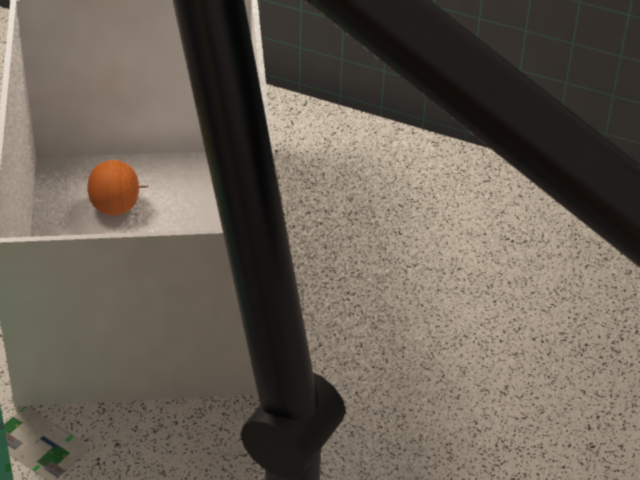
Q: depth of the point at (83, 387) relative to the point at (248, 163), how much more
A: 0.42 meters.
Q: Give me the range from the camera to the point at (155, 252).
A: 1.40 meters.
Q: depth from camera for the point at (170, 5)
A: 1.67 meters.
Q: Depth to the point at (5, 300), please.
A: 1.42 meters.
